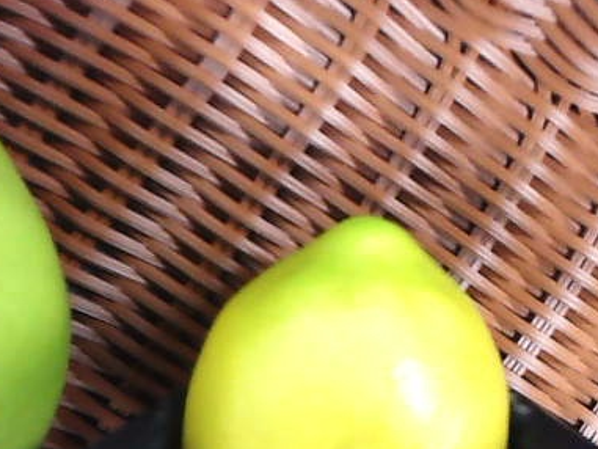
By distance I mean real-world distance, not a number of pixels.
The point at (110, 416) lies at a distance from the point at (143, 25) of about 8.2 centimetres.
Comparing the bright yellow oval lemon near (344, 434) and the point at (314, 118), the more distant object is the point at (314, 118).
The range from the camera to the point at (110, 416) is 15.5 centimetres.
